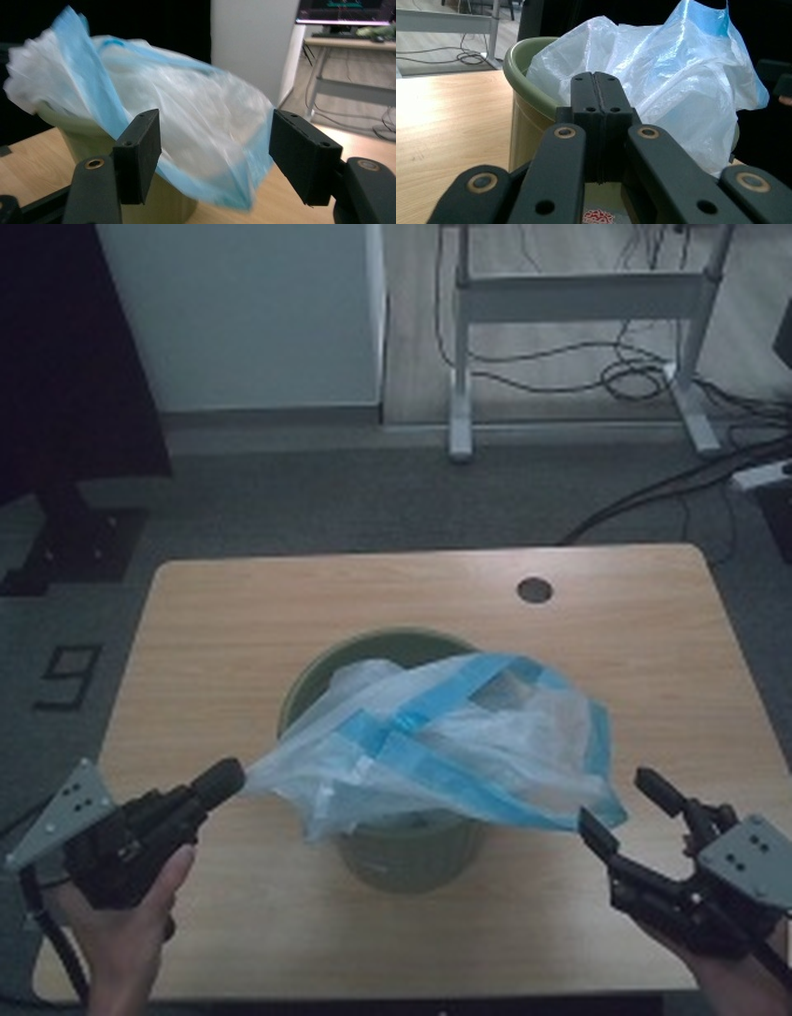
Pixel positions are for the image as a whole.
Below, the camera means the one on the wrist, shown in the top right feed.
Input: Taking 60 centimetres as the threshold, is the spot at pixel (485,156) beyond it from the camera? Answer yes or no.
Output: no
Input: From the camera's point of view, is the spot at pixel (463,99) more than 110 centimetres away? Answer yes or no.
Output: no
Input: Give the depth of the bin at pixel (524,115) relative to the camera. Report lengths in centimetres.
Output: 19.2 centimetres
